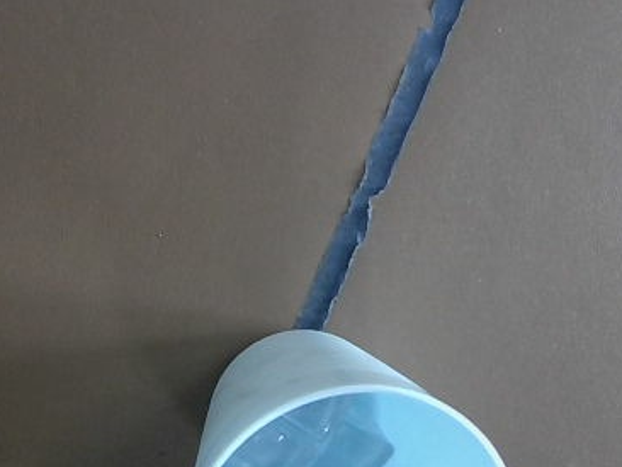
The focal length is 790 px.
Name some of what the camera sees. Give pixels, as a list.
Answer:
- small pale blue handleless cup (231, 408)

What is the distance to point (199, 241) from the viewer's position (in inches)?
9.62

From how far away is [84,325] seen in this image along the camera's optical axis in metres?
0.242

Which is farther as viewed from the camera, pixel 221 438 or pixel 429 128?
pixel 429 128

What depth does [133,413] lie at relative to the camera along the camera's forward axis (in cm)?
24.9

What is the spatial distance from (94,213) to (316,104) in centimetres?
7.6

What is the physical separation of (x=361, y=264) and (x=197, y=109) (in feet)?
0.232

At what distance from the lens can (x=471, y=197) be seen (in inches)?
10.08

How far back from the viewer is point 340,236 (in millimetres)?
251

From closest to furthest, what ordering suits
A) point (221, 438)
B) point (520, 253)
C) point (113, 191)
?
point (221, 438) < point (113, 191) < point (520, 253)

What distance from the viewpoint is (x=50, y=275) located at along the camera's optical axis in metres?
0.239

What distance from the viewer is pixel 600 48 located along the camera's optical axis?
0.838ft

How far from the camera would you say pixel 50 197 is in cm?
23.5

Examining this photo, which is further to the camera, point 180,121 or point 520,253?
point 520,253

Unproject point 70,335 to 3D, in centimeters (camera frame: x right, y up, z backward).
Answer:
(-7.4, -3.1, -24.2)

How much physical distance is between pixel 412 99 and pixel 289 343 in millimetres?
85

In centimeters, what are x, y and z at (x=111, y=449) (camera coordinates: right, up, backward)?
(-6.3, -6.8, -24.9)

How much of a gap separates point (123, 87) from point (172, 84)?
0.015 metres
